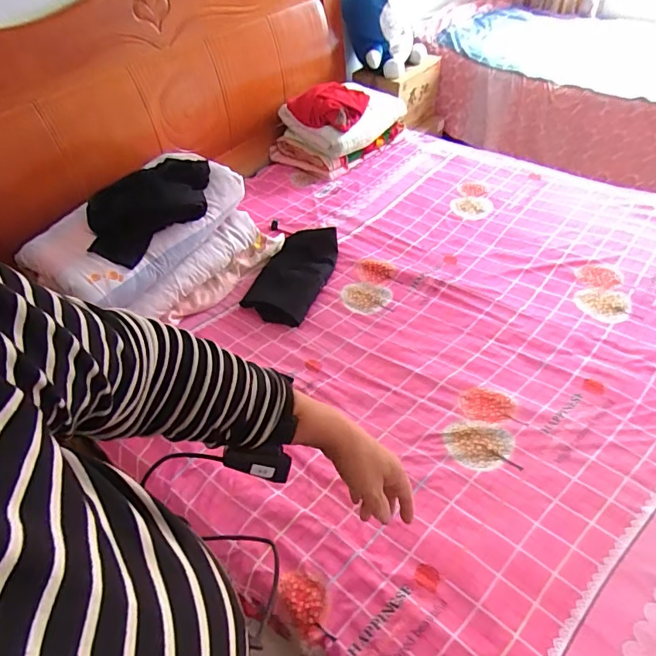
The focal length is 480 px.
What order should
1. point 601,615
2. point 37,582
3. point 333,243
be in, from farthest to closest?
point 333,243, point 601,615, point 37,582

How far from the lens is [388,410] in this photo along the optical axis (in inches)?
46.99

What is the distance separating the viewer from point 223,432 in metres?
0.46

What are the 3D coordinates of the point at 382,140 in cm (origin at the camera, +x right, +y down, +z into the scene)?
(24.7, -85.4, 219.0)

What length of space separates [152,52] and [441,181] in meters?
1.23

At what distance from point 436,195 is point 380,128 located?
1.420 feet

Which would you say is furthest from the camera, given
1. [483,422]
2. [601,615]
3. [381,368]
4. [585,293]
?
[585,293]

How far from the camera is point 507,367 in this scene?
1.27 m

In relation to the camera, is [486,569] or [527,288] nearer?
[486,569]

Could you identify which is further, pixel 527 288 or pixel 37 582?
pixel 527 288

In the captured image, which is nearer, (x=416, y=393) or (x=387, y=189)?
(x=416, y=393)

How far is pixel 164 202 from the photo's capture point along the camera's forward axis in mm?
1375

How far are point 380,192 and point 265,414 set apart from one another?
1668 millimetres

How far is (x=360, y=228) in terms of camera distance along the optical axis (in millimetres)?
1778

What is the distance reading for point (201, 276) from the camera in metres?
1.44

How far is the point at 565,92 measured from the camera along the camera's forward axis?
94.31 inches

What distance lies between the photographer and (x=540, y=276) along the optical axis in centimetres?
152.9

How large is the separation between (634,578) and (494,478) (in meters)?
0.28

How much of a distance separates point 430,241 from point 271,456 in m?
1.34

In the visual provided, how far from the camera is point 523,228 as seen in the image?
1.72 m

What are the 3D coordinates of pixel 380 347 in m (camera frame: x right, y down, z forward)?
(0.148, 0.055, 1.357)

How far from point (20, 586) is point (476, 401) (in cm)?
111.8

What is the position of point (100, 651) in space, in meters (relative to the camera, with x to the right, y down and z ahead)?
(-0.096, 0.136, 0.200)
